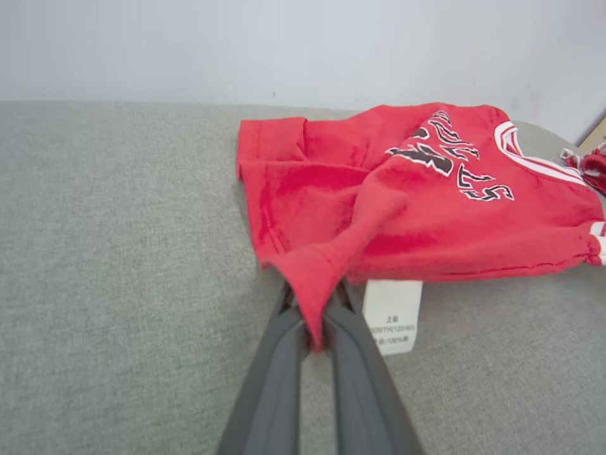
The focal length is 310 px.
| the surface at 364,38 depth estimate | 60 centimetres |
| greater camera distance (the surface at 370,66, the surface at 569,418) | the surface at 370,66 |
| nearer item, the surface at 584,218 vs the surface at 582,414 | the surface at 582,414 |
